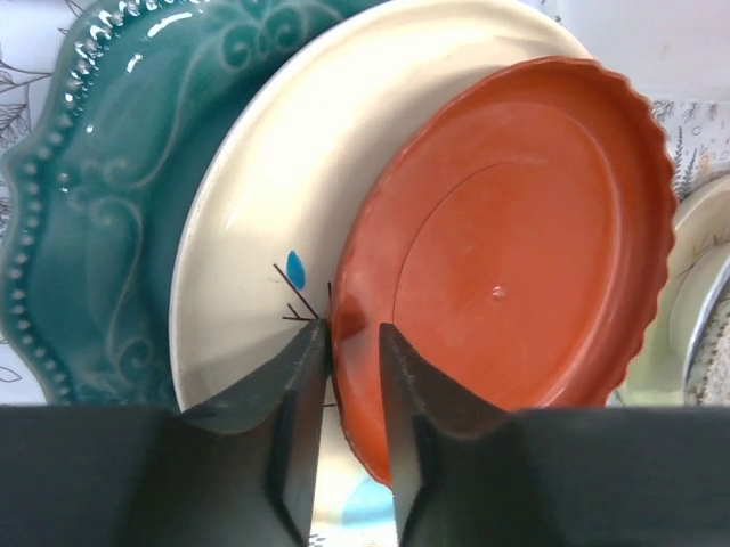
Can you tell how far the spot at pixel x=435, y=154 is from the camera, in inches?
5.8 in
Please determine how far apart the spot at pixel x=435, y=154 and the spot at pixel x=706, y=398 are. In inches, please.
10.6 in
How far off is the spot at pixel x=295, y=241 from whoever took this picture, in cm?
13.0 cm
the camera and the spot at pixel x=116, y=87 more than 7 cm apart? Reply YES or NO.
YES
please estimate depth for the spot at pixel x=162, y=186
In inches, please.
5.1 in
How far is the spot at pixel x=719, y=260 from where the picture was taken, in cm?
29.6 cm
